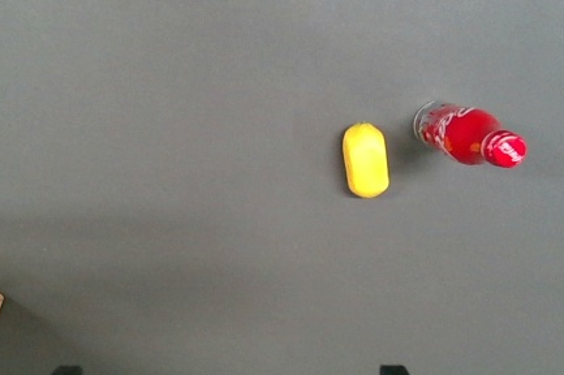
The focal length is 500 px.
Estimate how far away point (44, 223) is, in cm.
59.8
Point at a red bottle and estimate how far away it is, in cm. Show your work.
Location: (466, 134)
Edges: (458, 160), (483, 110)
Size in pixels = √((483 - 458)² + (160 - 110)²) = 56 px
Actual size ≈ 4.9 cm
Depth = focal length × actual size / size in pixels = 500 × 4.9 / 56 = 43.8 cm
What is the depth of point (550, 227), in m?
0.59
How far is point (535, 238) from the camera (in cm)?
59.4
